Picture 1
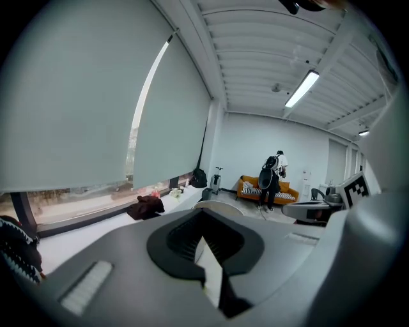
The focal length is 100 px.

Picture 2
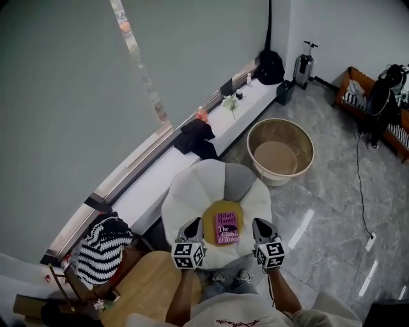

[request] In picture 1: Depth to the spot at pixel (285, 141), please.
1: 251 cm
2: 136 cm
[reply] 1
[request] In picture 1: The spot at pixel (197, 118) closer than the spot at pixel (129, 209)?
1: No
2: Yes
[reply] 1
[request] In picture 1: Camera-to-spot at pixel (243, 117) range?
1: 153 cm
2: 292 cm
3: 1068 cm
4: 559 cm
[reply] 2
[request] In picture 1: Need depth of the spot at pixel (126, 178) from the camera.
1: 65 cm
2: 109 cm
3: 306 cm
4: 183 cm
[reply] 1
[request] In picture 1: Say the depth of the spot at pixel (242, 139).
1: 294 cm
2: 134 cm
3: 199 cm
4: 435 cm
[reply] 1
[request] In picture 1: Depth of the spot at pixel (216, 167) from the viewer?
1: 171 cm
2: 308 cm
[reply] 2
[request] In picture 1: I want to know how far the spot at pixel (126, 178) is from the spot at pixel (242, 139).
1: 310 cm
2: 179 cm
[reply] 1
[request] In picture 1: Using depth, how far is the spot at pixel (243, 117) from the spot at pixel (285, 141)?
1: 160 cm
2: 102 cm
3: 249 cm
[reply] 1
